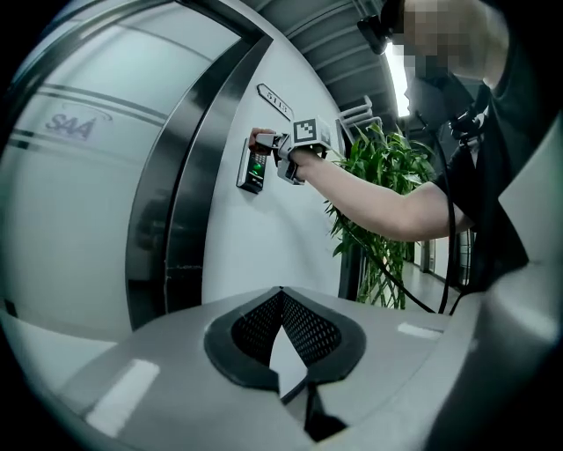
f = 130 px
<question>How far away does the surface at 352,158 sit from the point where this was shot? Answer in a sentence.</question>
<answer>Its depth is about 65.1 cm.</answer>
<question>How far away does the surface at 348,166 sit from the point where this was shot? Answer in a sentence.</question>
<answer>Its depth is about 63.7 cm.</answer>
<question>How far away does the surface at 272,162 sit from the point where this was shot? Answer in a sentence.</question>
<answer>Its depth is about 51.1 cm.</answer>
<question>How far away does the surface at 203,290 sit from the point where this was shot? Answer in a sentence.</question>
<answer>Its depth is about 29.5 cm.</answer>
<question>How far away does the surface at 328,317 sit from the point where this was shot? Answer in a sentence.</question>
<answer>Its depth is about 6.2 cm.</answer>
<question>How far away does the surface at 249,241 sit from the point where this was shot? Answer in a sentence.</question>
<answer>Its depth is about 41.4 cm.</answer>
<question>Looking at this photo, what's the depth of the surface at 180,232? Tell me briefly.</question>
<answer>Somewhere near 24.8 cm.</answer>
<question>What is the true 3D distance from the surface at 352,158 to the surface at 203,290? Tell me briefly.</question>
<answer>roughly 88.0 cm</answer>
